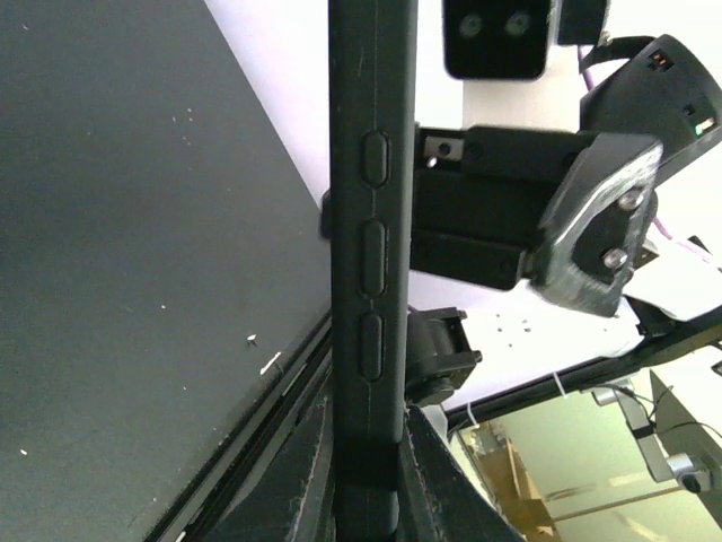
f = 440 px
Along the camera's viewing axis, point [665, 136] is 21.4cm out.
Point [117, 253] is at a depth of 30.1cm.
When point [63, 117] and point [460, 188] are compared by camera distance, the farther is point [63, 117].
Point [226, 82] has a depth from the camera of 58.3cm.
